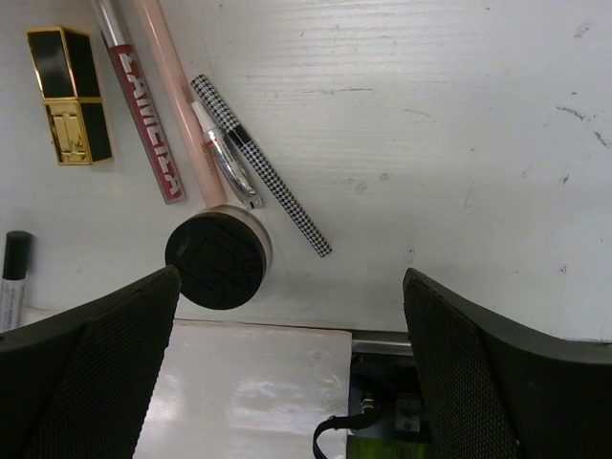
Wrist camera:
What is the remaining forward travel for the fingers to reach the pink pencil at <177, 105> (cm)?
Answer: 11.2
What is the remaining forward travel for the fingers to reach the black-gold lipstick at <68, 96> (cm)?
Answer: 11.0
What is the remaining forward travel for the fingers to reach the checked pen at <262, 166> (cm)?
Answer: 9.0
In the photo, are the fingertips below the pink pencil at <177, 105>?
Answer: yes
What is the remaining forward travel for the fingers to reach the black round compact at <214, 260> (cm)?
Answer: 4.8
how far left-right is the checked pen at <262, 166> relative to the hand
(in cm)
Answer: 2.0 to the left
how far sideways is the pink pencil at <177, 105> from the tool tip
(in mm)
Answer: 69 to the left
